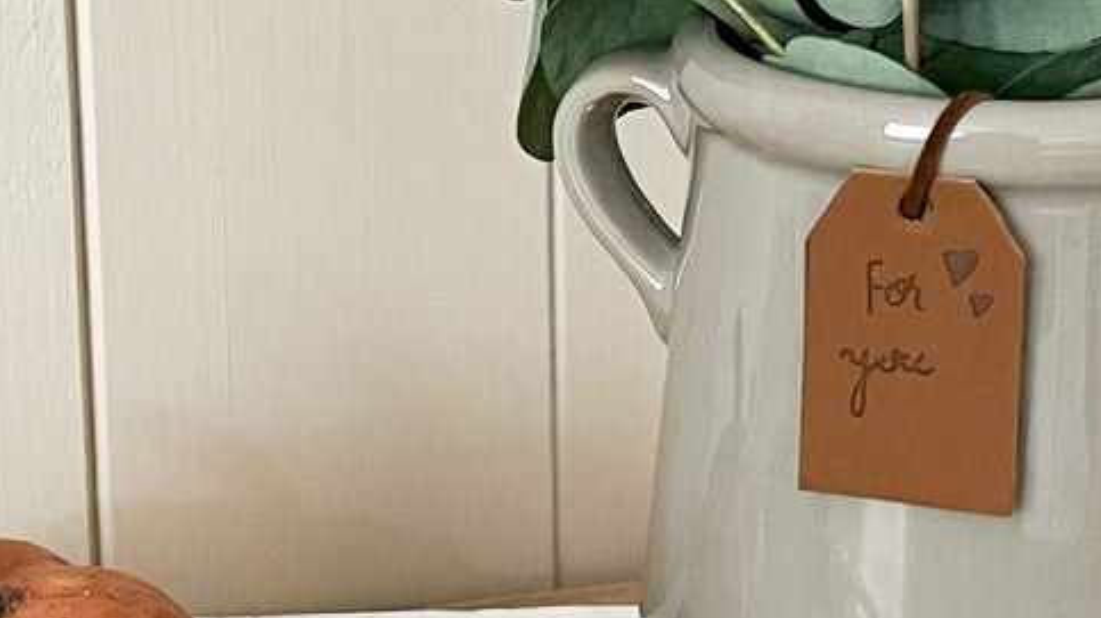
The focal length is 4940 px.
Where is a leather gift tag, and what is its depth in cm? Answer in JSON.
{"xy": [912, 347], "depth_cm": 86.6}
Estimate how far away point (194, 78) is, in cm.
112.5
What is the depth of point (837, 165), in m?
0.870
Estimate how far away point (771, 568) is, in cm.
90.0
